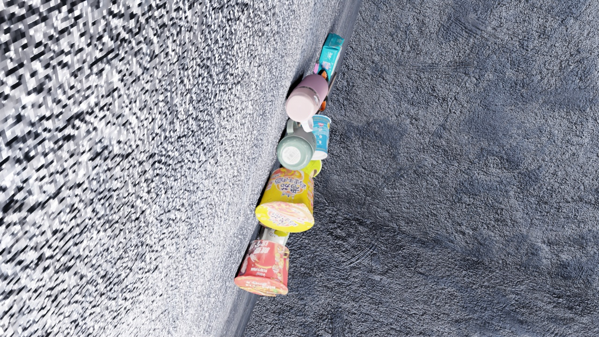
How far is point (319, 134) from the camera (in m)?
1.179
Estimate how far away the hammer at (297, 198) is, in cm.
133.0
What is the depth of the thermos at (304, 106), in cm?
90.3
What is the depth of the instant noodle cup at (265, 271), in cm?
110.2
